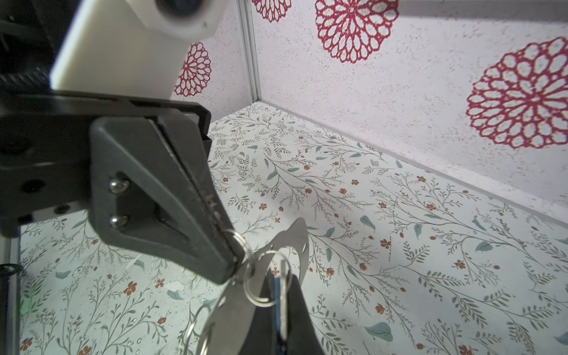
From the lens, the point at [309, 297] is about 0.293 m away.
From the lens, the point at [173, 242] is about 0.098 m away.
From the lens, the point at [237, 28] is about 0.687 m away.
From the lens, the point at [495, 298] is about 0.277 m away.
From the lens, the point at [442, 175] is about 0.456 m away.
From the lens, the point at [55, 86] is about 0.085 m away.
